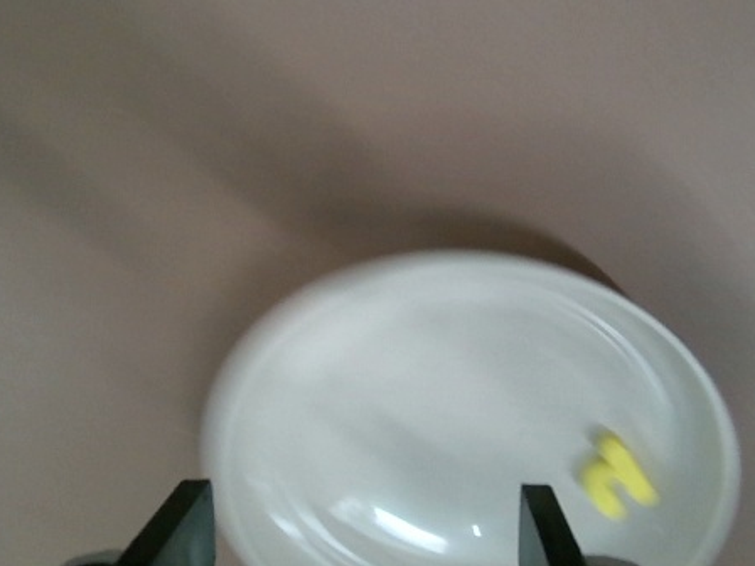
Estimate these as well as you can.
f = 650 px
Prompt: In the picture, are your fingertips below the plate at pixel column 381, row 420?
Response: yes

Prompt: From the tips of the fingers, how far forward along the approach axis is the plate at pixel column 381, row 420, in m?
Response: 0.097 metres

